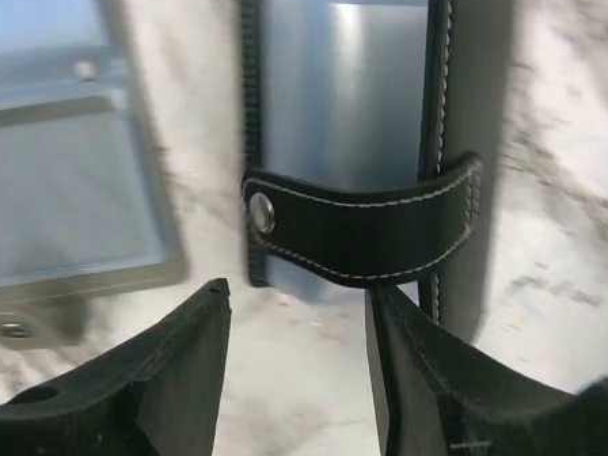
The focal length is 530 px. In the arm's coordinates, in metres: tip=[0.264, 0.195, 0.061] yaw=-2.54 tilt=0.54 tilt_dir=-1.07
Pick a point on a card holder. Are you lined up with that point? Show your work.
Card holder: at (376, 75)
Going straight down, the gripper lands at: (298, 233)
Error right in the picture ≈ 0.023 m
Error up in the picture ≈ 0.057 m
Picture right, in the arm's axes = (cos(yaw), sin(yaw)) = (cos(-2.54), sin(-2.54)) = (-0.824, -0.566)
Picture up, in the arm's axes = (-sin(yaw), cos(yaw)) = (0.566, -0.824)
Move = error right × picture right + error up × picture up = 0.023 × (-0.824, -0.566) + 0.057 × (0.566, -0.824) = (0.013, -0.060) m
Goal = tip + move = (0.264, 0.195) + (0.013, -0.060) = (0.277, 0.135) m
Length of the move = √(0.013² + (-0.060)²) = 0.061 m
Lined up (within 0.02 m)? 0.061 ≥ 0.02, so no
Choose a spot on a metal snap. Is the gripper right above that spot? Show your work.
Metal snap: at (261, 211)
Going straight down, the gripper lands at: (298, 233)
Error right in the picture ≈ -0.009 m
Error up in the picture ≈ 0.028 m
Picture right, in the arm's axes = (cos(yaw), sin(yaw)) = (cos(-2.54), sin(-2.54)) = (-0.824, -0.566)
Picture up, in the arm's axes = (-sin(yaw), cos(yaw)) = (0.566, -0.824)
Move = error right × picture right + error up × picture up = -0.009 × (-0.824, -0.566) + 0.028 × (0.566, -0.824) = (0.023, -0.018) m
Goal = tip + move = (0.264, 0.195) + (0.023, -0.018) = (0.287, 0.177) m
Length of the move = √(0.023² + (-0.018)²) = 0.029 m
Lined up (within 0.02 m)? 0.029 ≥ 0.02, so no
